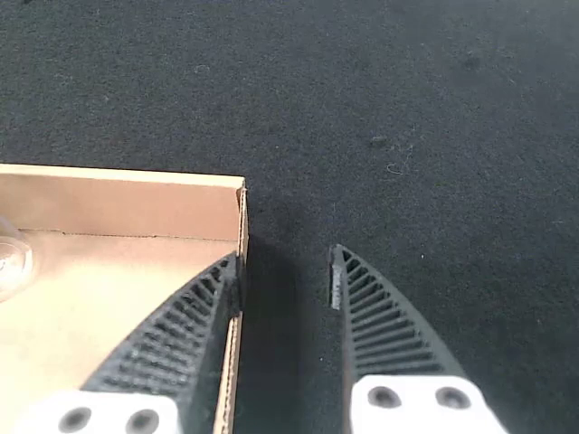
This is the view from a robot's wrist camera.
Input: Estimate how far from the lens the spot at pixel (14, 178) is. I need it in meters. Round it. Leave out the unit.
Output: 0.19
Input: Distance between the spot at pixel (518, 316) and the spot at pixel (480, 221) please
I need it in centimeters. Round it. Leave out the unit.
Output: 5
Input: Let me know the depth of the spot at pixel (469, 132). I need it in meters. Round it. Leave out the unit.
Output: 0.26
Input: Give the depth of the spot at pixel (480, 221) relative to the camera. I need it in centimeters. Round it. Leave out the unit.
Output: 23
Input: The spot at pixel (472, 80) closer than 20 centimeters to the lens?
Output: Nope
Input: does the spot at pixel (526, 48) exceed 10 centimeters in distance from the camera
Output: Yep
